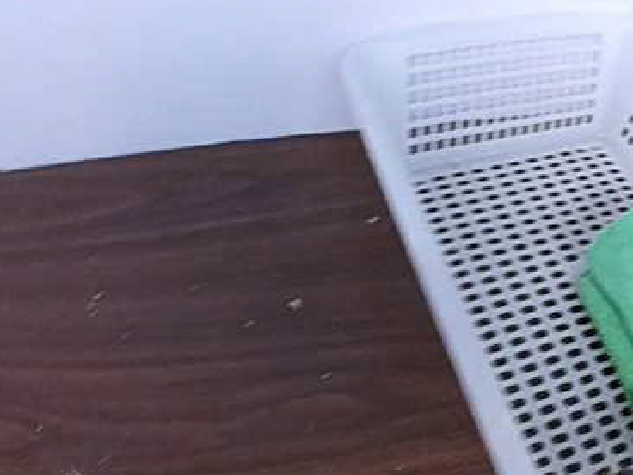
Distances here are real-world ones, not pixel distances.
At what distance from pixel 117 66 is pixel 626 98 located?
1.353 feet

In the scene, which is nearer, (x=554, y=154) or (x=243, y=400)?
(x=243, y=400)

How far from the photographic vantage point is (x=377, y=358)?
1.129 ft

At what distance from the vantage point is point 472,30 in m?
0.386

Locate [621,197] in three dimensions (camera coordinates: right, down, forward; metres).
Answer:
(0.236, -0.029, 0.409)

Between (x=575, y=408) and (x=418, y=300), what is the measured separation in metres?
0.121

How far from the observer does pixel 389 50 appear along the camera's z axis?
0.383 metres

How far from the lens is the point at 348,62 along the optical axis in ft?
1.222

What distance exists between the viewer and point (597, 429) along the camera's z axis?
29.6 centimetres

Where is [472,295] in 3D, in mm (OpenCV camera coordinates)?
(99, 37, 364)

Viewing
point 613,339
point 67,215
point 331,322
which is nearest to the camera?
point 613,339

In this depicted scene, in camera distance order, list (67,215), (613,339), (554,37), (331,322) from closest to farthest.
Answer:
(613,339) < (331,322) < (554,37) < (67,215)

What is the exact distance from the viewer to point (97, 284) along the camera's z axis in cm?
38.9

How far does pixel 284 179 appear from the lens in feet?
1.456

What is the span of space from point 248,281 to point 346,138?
15.4 cm

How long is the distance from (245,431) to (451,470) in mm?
117

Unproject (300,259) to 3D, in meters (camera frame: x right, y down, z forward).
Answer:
(-0.011, 0.015, 0.395)

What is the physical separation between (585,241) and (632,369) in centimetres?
11.9

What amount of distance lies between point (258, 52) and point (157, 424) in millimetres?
267

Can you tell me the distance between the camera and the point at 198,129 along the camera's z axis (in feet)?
1.520

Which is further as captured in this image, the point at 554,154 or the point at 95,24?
the point at 554,154

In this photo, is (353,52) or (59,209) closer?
(353,52)

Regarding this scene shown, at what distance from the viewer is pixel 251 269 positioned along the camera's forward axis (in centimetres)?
39.1
